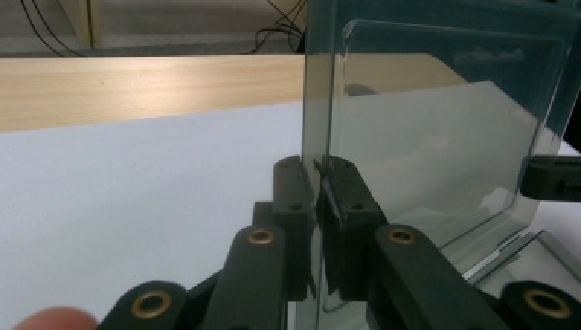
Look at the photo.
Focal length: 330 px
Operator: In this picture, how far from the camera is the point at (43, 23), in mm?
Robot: 1157 millimeters.
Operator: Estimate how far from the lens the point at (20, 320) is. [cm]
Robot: 12.8 centimeters.
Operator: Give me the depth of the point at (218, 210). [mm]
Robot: 194 millimeters.
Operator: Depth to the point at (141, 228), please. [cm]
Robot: 17.0 centimeters.
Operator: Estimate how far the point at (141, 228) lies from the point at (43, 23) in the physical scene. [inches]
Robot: 54.7 inches.
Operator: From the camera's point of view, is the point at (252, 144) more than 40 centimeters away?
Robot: No.
